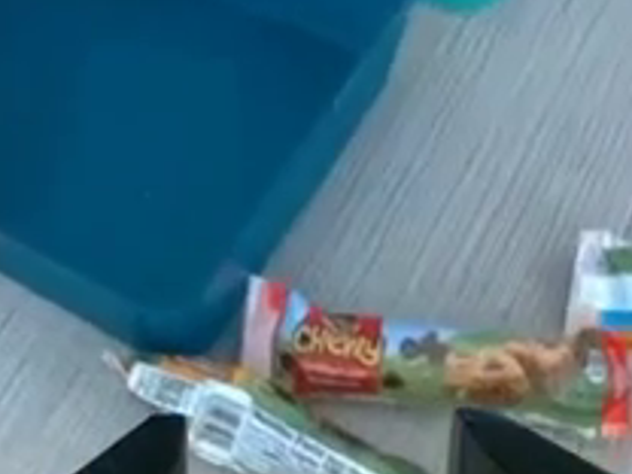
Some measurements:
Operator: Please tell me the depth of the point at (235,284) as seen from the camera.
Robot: roughly 35.0 centimeters
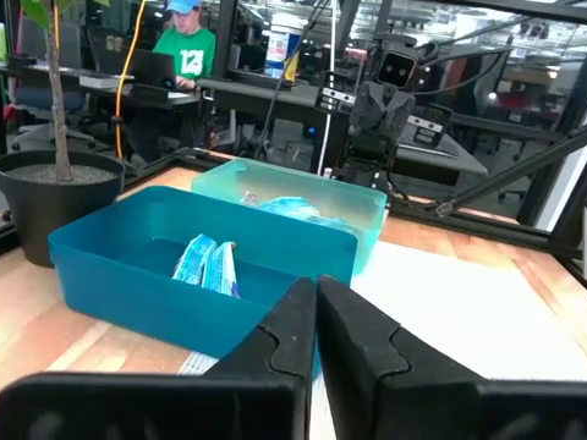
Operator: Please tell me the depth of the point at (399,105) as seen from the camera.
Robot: roughly 53.0 centimeters
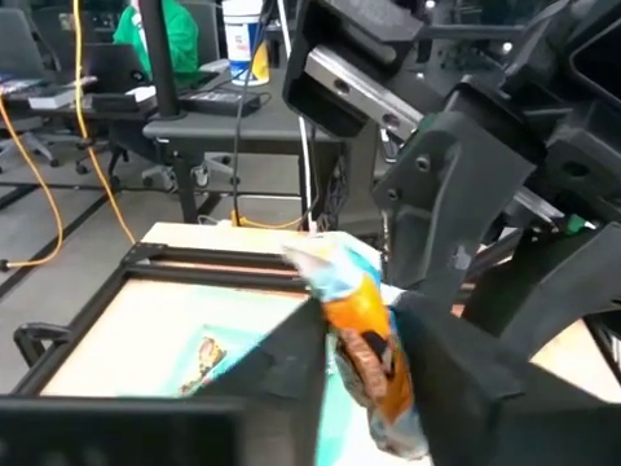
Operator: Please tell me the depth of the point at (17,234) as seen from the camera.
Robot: roughly 251.7 centimeters
